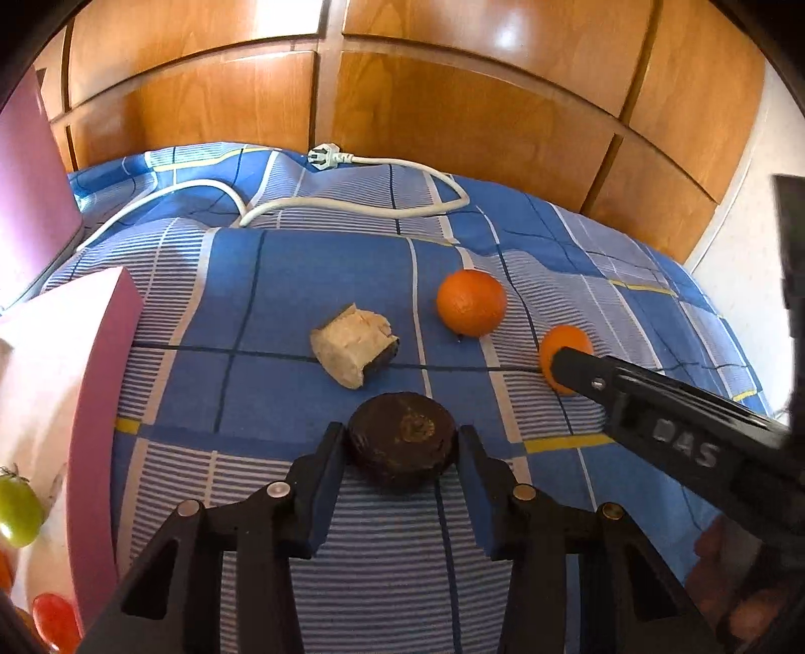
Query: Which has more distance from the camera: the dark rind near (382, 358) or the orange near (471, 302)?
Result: the orange
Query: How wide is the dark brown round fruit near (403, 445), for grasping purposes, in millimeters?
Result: approximately 39 millimeters
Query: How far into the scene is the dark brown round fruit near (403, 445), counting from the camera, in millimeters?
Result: approximately 105 millimeters
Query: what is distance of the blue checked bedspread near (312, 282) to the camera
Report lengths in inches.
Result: approximately 6.7 inches
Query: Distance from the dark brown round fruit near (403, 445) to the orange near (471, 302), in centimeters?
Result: approximately 8.5 centimeters
